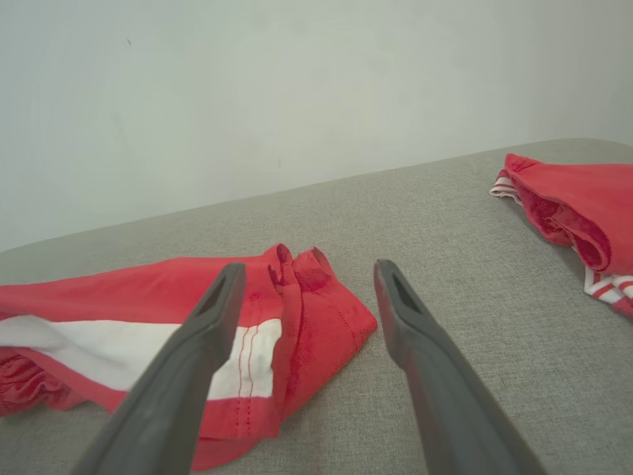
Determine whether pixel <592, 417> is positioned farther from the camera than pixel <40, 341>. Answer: no
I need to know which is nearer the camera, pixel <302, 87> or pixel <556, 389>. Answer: pixel <556, 389>
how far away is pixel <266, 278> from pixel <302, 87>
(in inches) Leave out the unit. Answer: 19.4
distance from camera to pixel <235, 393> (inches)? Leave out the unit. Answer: 5.5
